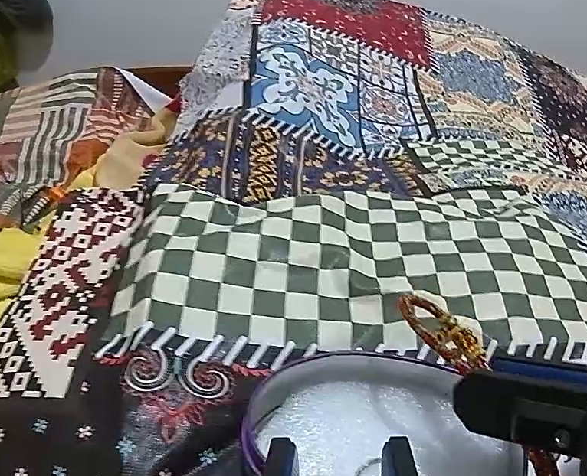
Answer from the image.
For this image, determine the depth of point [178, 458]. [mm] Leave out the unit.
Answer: 153
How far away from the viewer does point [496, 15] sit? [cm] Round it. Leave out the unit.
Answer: 123
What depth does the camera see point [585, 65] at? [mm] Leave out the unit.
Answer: 1275
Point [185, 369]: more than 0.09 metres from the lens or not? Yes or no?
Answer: yes
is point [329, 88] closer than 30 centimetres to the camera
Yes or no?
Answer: no
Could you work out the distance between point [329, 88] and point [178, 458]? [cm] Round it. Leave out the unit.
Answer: 43
